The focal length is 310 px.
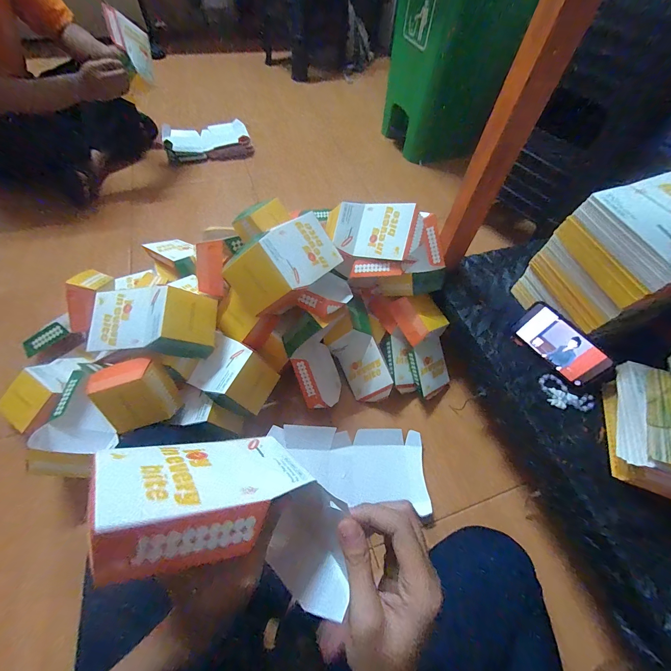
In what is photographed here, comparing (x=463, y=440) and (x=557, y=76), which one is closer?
(x=557, y=76)

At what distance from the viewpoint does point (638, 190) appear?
0.482 metres

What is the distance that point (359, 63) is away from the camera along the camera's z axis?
1726 millimetres

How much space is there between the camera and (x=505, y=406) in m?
0.562

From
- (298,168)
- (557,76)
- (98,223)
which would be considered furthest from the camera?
(298,168)

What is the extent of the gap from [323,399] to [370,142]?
120.2 centimetres

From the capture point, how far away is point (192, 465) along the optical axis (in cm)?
24.8

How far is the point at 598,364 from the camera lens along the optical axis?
52.8 cm

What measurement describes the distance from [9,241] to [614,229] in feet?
4.817

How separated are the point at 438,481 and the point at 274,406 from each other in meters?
0.365

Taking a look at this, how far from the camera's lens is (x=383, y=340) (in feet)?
2.238

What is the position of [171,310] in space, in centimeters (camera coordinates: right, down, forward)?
(-26.0, -4.0, 48.6)

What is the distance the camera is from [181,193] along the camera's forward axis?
1.029 m

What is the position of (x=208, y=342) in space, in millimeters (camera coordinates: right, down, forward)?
(-223, 12, 540)

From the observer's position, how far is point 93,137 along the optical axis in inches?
39.33

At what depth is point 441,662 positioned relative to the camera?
1.560 ft

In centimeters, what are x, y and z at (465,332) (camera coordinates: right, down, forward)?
(26.5, -0.7, 62.4)

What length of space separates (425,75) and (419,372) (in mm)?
1073

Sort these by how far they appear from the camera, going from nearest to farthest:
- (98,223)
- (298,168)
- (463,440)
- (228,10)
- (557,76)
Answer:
(557,76) → (463,440) → (98,223) → (298,168) → (228,10)

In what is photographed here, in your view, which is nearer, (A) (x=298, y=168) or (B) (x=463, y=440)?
(B) (x=463, y=440)

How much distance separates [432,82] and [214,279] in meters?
1.068

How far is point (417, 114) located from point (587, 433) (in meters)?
1.184

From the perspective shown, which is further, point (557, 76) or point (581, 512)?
point (581, 512)
